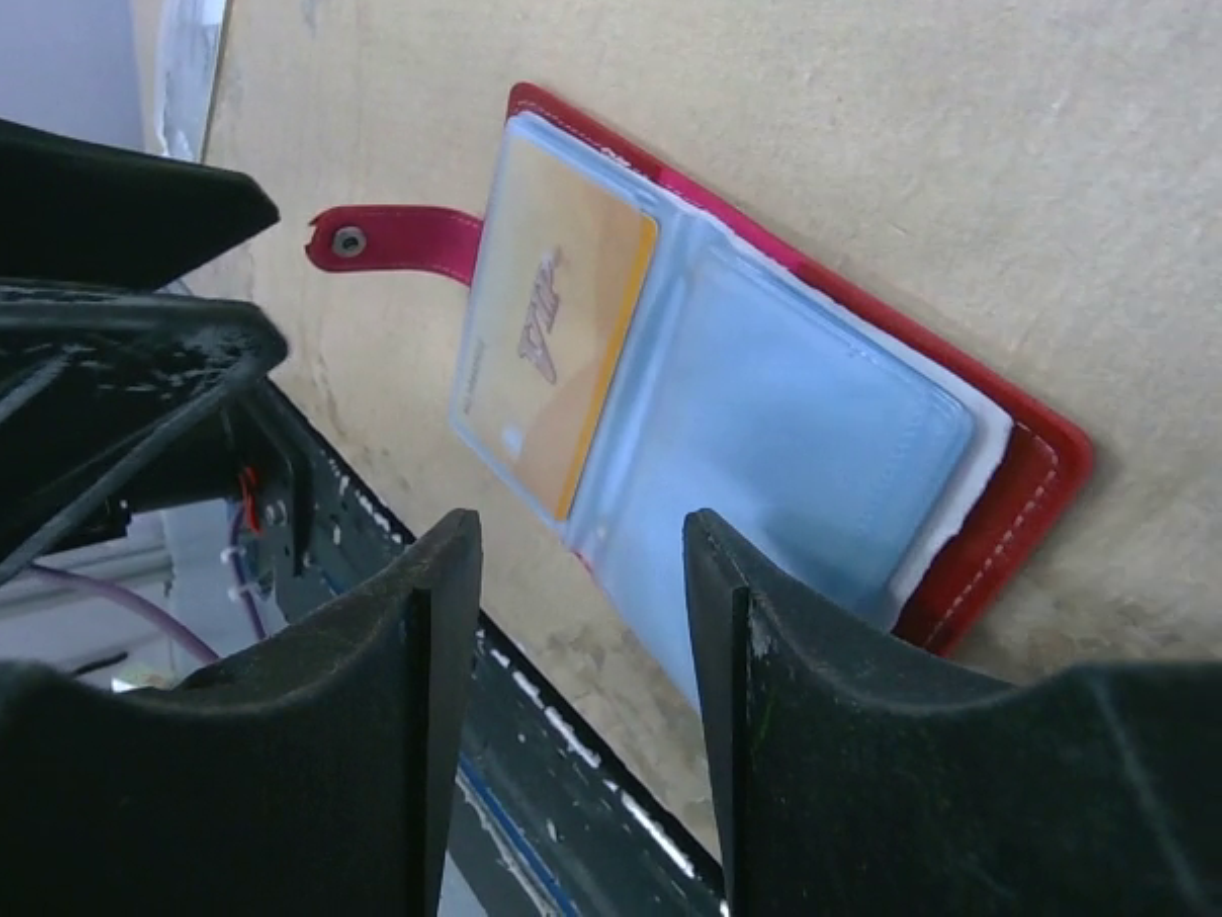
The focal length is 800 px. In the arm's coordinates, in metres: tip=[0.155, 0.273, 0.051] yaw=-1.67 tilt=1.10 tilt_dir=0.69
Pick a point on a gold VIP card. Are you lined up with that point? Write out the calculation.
Gold VIP card: pixel (567, 247)
Where the gripper would land if lowered vertically: (705, 497)
Error right in the image ≈ -0.044 m
Error up in the image ≈ 0.052 m
Image right, in the arm's axes = (cos(yaw), sin(yaw)) = (cos(-1.67), sin(-1.67)) = (-0.099, -0.995)
Image up, in the arm's axes = (-sin(yaw), cos(yaw)) = (0.995, -0.099)
Move = error right * image right + error up * image up = -0.044 * (-0.099, -0.995) + 0.052 * (0.995, -0.099) = (0.056, 0.039) m
Target = tip + move = (0.155, 0.273) + (0.056, 0.039) = (0.211, 0.312) m
Length of the move = sqrt(0.056^2 + 0.039^2) = 0.068 m
Lined up (within 0.02 m)? 0.068 >= 0.02, so no
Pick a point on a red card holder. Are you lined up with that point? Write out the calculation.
Red card holder: pixel (1044, 470)
Where the gripper would land if lowered vertically: (705, 497)
Error right in the image ≈ 0.065 m
Error up in the image ≈ 0.019 m
Image right, in the arm's axes = (cos(yaw), sin(yaw)) = (cos(-1.67), sin(-1.67)) = (-0.099, -0.995)
Image up, in the arm's axes = (-sin(yaw), cos(yaw)) = (0.995, -0.099)
Move = error right * image right + error up * image up = 0.065 * (-0.099, -0.995) + 0.019 * (0.995, -0.099) = (0.012, -0.067) m
Target = tip + move = (0.155, 0.273) + (0.012, -0.067) = (0.167, 0.206) m
Length of the move = sqrt(0.012^2 + (-0.067)^2) = 0.068 m
Lined up (within 0.02 m)? 0.068 >= 0.02, so no
